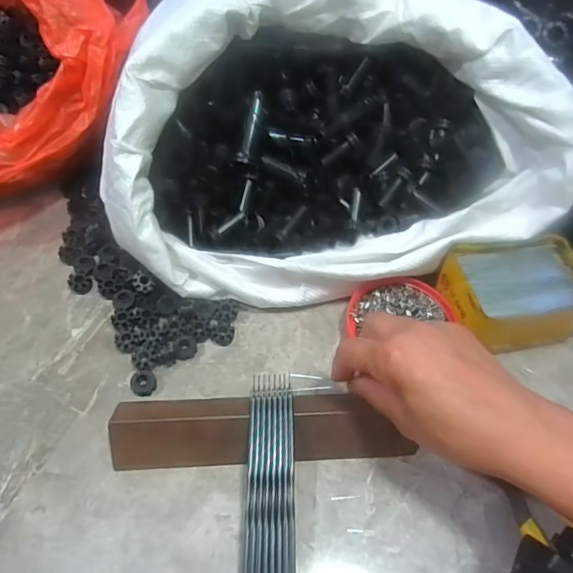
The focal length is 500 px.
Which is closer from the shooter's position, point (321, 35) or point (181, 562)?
point (181, 562)

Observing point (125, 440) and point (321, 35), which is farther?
point (321, 35)

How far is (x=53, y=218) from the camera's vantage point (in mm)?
483

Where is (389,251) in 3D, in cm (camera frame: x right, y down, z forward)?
(8.6, -2.9, 41.4)

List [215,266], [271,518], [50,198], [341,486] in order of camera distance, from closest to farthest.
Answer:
[271,518], [341,486], [215,266], [50,198]

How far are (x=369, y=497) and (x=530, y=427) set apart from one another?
0.446 feet

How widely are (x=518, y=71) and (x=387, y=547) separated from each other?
36.5 cm

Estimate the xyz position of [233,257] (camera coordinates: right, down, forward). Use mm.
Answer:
(-45, -25, 418)

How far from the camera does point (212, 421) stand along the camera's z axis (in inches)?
14.03

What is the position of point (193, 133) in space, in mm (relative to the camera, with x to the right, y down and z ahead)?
(-82, -134, 437)

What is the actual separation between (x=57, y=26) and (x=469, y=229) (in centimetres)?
41.3

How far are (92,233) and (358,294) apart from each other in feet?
0.824

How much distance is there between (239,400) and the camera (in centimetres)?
38.5

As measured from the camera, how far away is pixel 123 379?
0.393m

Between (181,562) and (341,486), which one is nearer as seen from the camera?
(181,562)

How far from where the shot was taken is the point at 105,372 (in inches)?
15.60

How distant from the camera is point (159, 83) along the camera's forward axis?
1.252ft

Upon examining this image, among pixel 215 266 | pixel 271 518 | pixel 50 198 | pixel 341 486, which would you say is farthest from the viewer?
pixel 50 198

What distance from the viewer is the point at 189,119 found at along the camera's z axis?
1.430ft

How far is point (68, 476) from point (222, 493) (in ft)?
0.356

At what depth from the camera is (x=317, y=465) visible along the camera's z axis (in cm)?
36.3

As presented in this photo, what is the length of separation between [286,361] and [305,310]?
5.4cm

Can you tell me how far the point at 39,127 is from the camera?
445 millimetres
